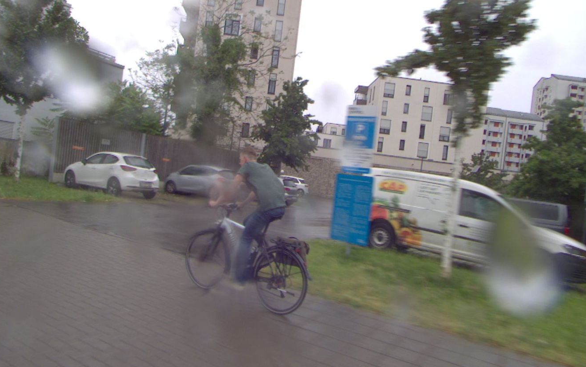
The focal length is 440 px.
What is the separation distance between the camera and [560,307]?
6444mm

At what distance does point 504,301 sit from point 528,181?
16.9m

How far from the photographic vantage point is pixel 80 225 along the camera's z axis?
28.4 feet

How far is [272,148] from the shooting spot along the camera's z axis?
2401 centimetres

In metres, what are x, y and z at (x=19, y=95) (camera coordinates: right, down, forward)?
(-8.32, -2.58, 13.05)

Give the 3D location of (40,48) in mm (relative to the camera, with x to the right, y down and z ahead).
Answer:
(-7742, -3985, 13135)

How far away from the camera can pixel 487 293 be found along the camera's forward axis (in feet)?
20.9

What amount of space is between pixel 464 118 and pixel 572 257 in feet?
11.3

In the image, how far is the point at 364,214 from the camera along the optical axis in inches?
310

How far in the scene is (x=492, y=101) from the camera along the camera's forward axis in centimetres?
663

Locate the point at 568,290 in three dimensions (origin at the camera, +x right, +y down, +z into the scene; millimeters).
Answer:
(5203, 1944, 8428)

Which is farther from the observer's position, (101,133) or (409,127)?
(409,127)

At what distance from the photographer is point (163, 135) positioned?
25.2 metres

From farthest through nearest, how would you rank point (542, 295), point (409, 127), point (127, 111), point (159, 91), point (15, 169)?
point (409, 127) → point (159, 91) → point (127, 111) → point (15, 169) → point (542, 295)

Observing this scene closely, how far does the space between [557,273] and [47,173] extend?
18180 millimetres

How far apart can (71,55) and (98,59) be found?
10.7 m

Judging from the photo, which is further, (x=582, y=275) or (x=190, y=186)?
(x=190, y=186)

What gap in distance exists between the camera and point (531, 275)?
26.6ft

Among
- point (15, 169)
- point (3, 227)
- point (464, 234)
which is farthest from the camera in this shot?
point (15, 169)

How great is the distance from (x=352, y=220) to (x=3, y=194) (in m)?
9.55

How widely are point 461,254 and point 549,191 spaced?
13.7m

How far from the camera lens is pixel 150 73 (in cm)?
2587

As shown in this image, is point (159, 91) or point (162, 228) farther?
point (159, 91)
